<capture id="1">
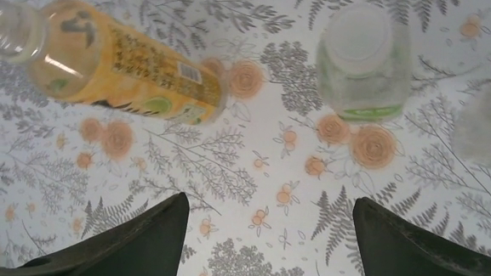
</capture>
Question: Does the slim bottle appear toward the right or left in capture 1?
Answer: left

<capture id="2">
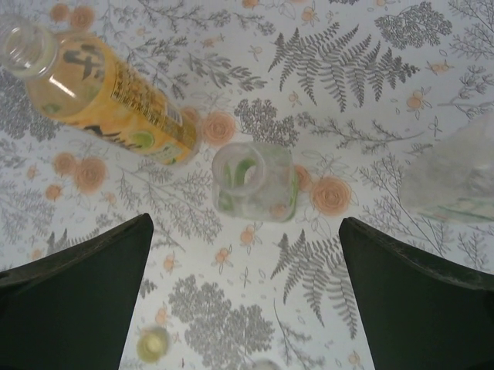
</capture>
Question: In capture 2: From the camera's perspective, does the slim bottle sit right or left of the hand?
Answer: left

